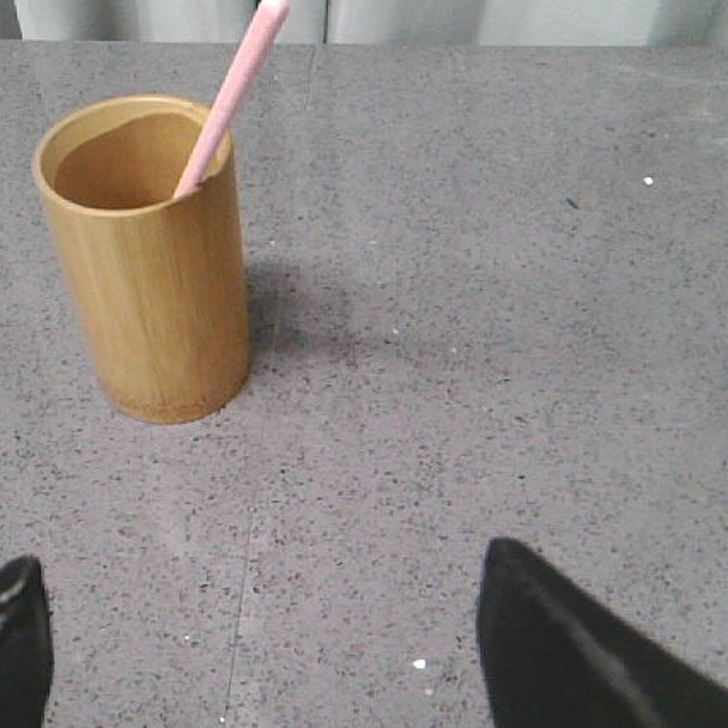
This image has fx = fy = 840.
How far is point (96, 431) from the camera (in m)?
0.408
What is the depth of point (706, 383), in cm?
41.1
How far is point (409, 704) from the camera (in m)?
0.316
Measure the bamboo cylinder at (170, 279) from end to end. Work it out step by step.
Actual size: about 14.7 cm
Edges: (114, 100), (212, 411)
Size in pixels = sqrt((212 - 114)^2 + (411 - 100)^2) = 326 px
